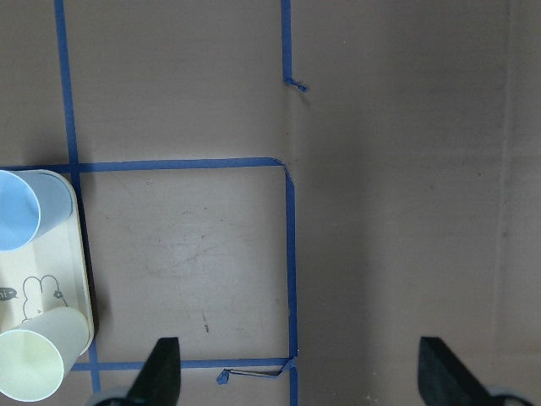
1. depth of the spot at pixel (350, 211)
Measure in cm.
approx. 44.5 centimetres
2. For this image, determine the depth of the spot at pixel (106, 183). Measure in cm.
approx. 44.1 centimetres
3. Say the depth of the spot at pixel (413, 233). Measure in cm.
approx. 44.9 centimetres
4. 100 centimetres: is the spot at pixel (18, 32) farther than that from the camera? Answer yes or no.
no
